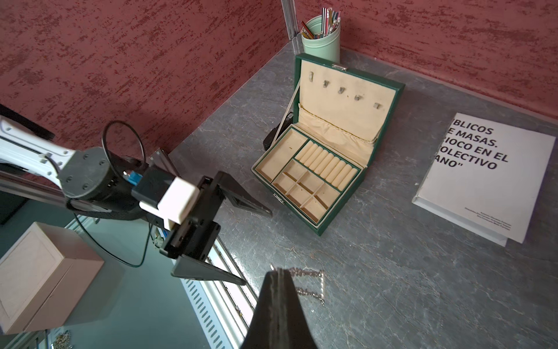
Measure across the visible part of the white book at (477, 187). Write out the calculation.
True size ≈ 22.4 cm
Edge pixels: (465, 228), (498, 123)
Size in pixels = √((498 - 465)² + (228 - 123)²) = 110 px
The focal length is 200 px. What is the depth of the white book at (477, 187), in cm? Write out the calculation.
Distance = focal length · true size / size in pixels = 200 · 22.4 / 110 = 40.7 cm
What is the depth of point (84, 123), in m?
0.566
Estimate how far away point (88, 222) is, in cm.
68.4
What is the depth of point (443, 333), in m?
0.336
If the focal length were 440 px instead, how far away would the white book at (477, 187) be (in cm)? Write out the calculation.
Distance = focal length · true size / size in pixels = 440 · 22.4 / 110 = 89.6 cm
